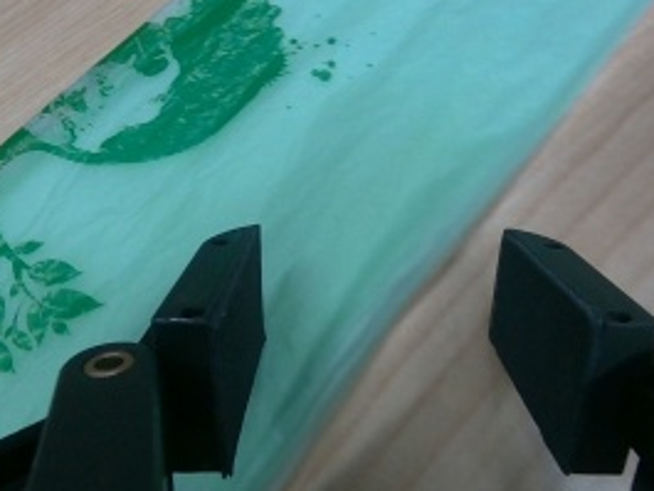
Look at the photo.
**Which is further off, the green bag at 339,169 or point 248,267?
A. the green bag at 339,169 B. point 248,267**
A.

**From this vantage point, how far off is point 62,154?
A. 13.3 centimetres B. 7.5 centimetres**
A.

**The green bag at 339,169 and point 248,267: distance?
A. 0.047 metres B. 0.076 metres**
A.

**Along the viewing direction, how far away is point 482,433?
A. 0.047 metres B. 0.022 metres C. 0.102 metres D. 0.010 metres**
C.

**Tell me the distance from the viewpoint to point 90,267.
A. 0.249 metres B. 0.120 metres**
B.

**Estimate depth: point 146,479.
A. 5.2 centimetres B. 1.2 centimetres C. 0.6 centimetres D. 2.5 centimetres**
A.

